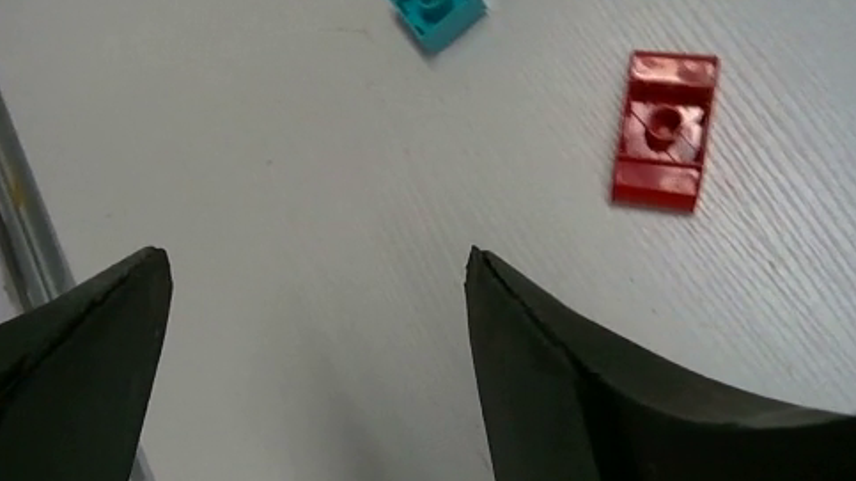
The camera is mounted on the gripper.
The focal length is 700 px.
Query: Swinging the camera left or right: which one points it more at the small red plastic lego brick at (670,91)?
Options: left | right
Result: right
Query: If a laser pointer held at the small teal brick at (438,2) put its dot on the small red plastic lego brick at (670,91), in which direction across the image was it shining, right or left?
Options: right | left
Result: right
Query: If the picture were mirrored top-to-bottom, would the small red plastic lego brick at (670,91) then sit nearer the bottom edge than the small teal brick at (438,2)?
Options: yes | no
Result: no
